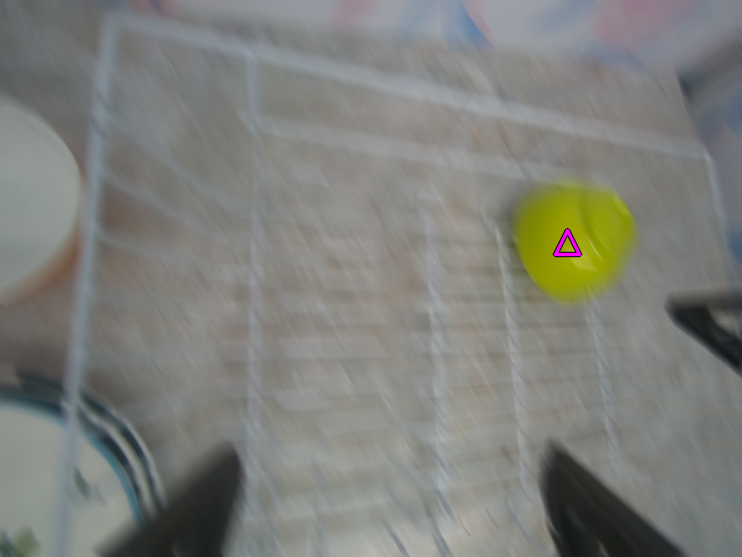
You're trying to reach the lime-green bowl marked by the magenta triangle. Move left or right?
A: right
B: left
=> A
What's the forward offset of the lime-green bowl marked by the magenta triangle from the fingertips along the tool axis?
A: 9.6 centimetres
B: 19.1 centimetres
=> B
